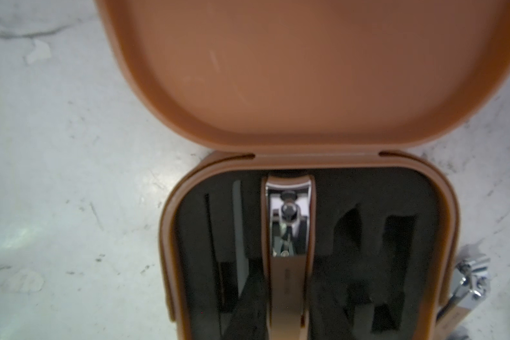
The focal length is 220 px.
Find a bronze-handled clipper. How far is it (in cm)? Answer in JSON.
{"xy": [289, 264], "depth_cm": 7.6}
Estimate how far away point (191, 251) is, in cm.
7.7
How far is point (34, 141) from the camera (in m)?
0.07
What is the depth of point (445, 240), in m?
0.08
